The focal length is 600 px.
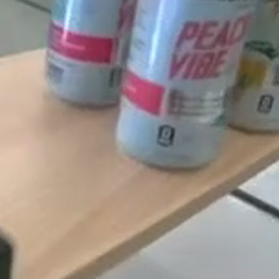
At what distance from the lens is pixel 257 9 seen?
1.152ft

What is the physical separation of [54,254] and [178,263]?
283mm

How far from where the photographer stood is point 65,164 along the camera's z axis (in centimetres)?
32.3

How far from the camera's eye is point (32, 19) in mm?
3184

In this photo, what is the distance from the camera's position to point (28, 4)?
3410 mm

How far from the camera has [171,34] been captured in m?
0.302

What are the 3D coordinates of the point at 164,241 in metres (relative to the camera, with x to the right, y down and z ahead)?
(0.019, 0.090, 0.547)

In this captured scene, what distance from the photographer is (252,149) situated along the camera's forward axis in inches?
14.84

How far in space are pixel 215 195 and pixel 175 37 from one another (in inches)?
3.57

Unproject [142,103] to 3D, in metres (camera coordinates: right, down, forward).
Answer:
(0.000, -0.019, 0.321)

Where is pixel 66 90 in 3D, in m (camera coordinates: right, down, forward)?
(-0.047, -0.031, 0.373)

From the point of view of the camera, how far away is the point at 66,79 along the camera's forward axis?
1.211ft

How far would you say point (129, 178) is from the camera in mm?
322

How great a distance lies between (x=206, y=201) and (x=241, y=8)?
103mm

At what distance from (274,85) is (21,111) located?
6.20 inches

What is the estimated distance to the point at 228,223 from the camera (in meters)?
0.591
